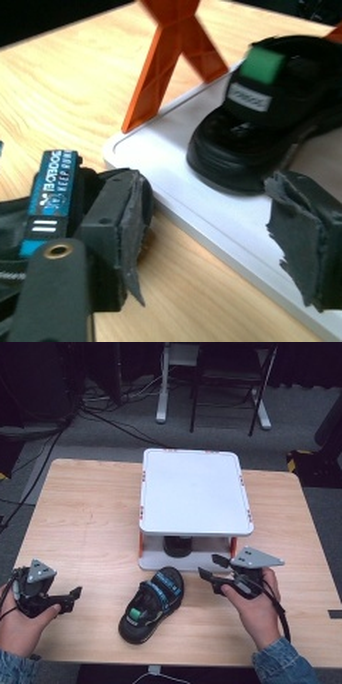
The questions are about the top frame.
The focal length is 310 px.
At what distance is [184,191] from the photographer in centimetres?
22.6

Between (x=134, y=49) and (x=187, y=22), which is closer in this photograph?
(x=187, y=22)

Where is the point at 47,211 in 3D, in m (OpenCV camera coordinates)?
(-0.061, 0.020, 0.155)

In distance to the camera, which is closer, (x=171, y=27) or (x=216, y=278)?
(x=216, y=278)

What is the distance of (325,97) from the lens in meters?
0.230

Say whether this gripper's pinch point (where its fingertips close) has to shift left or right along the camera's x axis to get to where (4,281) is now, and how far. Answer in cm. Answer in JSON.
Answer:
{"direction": "left", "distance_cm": 8.6}

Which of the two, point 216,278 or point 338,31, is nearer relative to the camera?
point 216,278

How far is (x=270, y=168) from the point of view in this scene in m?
0.206

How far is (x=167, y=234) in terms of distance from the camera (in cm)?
21.1

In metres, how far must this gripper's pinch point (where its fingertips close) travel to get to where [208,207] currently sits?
0.105

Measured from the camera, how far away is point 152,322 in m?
0.172

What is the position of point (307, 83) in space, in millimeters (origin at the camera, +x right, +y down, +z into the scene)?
(86, -55, 191)

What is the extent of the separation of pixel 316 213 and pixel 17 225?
14.1cm

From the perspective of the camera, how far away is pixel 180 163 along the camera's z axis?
0.247 meters

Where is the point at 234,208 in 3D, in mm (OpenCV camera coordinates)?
(44, 26, 212)

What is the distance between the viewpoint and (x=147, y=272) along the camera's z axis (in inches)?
7.59

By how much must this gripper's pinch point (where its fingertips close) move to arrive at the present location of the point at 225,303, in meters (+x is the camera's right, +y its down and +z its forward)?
(0.019, 0.070, 0.063)

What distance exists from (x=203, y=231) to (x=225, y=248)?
18mm

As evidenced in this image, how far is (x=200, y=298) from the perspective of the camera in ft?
0.587

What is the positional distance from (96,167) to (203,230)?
113 millimetres

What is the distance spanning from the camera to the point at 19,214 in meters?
0.164

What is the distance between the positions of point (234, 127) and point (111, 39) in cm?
30.8

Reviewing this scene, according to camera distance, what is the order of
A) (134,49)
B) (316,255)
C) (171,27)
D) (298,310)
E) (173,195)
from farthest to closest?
(134,49) > (171,27) > (173,195) > (298,310) > (316,255)

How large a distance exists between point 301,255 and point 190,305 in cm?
11.2

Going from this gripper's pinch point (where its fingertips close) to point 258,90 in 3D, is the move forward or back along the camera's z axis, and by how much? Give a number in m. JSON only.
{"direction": "forward", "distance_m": 0.060}

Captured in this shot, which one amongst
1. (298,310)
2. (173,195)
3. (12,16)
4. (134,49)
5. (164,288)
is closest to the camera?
(298,310)
